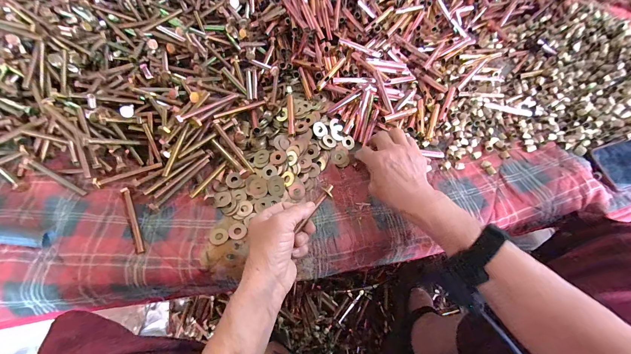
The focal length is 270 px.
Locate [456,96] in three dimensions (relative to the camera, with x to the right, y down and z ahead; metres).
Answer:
(0.263, -0.149, 0.502)

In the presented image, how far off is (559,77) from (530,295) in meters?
0.475

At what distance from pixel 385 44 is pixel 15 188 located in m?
0.651

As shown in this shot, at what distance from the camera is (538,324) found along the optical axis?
0.789 feet

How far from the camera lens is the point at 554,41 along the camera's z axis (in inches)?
21.77

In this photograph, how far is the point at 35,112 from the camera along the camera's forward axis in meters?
0.433

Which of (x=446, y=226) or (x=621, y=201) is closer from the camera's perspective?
(x=446, y=226)

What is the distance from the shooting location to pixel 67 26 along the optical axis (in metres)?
0.492

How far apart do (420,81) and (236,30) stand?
39.1 cm

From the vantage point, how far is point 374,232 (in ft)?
1.251

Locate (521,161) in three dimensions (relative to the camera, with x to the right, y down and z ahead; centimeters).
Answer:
(33.7, -2.5, 44.2)

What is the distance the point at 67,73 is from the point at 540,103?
0.830 metres

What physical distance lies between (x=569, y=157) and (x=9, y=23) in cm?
91.6

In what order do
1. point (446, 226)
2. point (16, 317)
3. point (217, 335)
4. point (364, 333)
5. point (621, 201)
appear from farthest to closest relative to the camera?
point (364, 333)
point (621, 201)
point (16, 317)
point (446, 226)
point (217, 335)

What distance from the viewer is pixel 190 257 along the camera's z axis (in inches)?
13.89

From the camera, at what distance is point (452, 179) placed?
42.3 centimetres

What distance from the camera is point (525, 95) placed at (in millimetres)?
502

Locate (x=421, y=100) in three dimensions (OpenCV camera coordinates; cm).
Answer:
(19.2, -13.9, 49.0)

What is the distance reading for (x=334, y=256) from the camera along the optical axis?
0.377m

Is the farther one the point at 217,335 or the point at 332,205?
the point at 332,205

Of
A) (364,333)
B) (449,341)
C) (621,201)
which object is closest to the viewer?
(621,201)

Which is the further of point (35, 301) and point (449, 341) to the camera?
point (449, 341)

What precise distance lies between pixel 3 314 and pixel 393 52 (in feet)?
2.318
